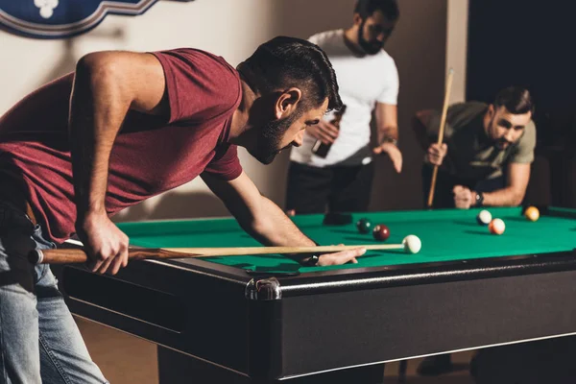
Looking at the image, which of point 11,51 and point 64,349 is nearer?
point 64,349

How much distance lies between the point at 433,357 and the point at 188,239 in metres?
1.39

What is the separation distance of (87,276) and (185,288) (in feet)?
1.35

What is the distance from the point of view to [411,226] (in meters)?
2.89

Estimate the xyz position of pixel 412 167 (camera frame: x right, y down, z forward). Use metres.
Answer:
(0.75, -0.15, 5.18)

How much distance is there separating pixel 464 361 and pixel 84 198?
2436mm

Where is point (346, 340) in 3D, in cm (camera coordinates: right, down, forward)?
(12, 30, 176)

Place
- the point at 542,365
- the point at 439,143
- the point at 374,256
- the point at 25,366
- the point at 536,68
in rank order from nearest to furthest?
the point at 25,366 < the point at 374,256 < the point at 542,365 < the point at 439,143 < the point at 536,68

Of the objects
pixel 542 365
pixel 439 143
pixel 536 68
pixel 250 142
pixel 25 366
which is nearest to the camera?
pixel 25 366

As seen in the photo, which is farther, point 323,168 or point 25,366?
point 323,168

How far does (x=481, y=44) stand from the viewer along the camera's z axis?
198 inches

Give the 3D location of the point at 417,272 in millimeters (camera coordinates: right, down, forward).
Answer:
(279, 173, 1861)

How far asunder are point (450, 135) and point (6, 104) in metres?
2.04

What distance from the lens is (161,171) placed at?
1.67m

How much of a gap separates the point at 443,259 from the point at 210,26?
8.59 feet

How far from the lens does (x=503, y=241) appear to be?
252cm

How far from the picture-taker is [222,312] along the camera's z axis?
1696 millimetres

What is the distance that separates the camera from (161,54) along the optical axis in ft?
4.94

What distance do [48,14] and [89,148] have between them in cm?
275

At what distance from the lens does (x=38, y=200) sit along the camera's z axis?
5.05 feet

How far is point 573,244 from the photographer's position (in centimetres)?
247

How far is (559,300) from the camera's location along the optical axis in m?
2.11

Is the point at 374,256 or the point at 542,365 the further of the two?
the point at 542,365
